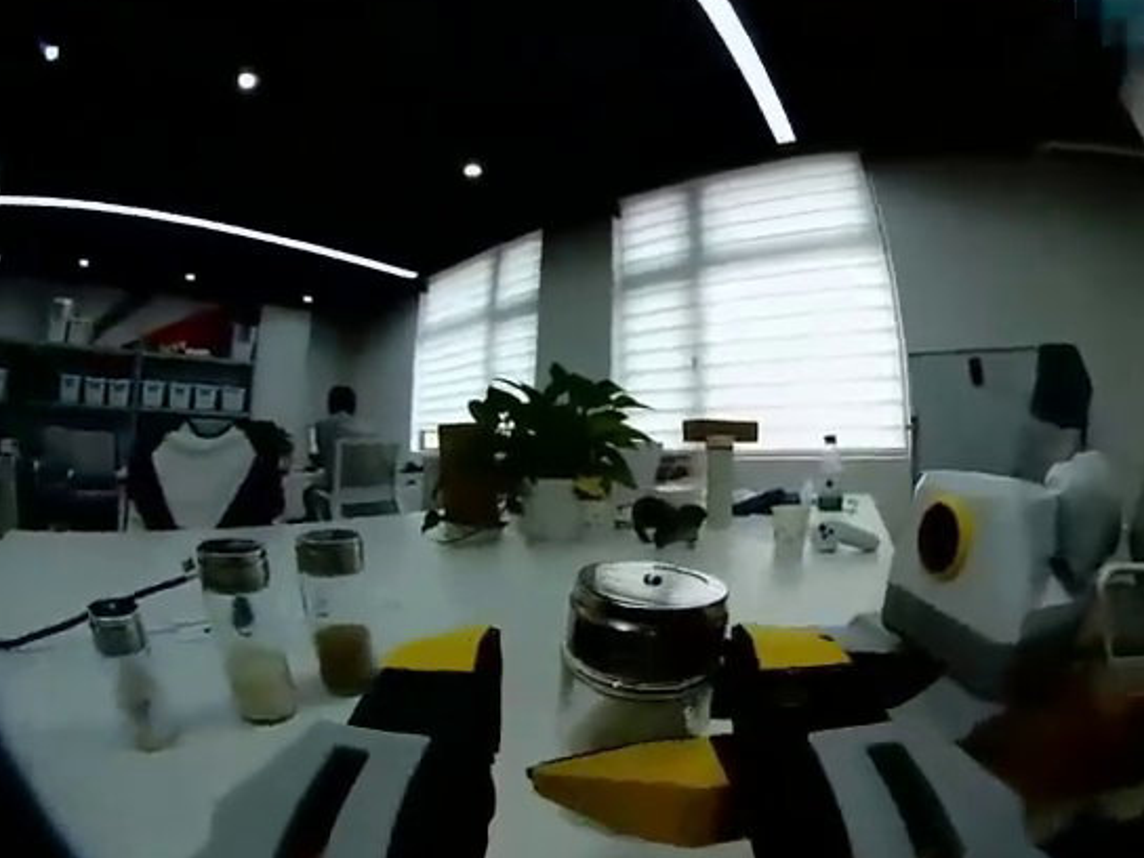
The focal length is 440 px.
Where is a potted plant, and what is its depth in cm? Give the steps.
Location: (560, 434)
Opposite edges: (498, 474), (628, 424)
Size in the image = √((628 - 498)² + (474 - 424)²) = 139 px
Actual size ≈ 28.7 cm
Depth = focal length · actual size / size in the image = 440 · 28.7 / 139 = 90.8 cm
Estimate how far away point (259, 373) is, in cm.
351.0
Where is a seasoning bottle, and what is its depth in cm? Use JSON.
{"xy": [327, 554], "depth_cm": 24.9}
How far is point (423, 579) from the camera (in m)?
0.57
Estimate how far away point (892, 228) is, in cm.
179.4
